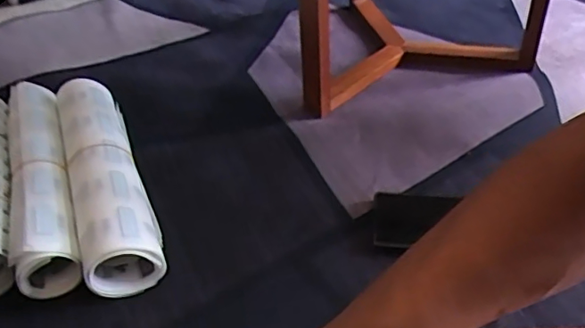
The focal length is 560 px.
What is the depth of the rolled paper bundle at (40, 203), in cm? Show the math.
Endpoints: (18, 83), (50, 297)
Actual size: about 26.2 cm
Apparent size = sqrt((50 - 18)^2 + (297 - 83)^2) = 216 px
Depth = focal length * actual size / apparent size = 560 * 26.2 / 216 = 67.9 cm
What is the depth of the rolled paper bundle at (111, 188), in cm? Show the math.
Endpoints: (93, 80), (129, 296)
Actual size: about 25.9 cm
Apparent size = sqrt((129 - 93)^2 + (296 - 80)^2) = 219 px
Depth = focal length * actual size / apparent size = 560 * 25.9 / 219 = 66.2 cm
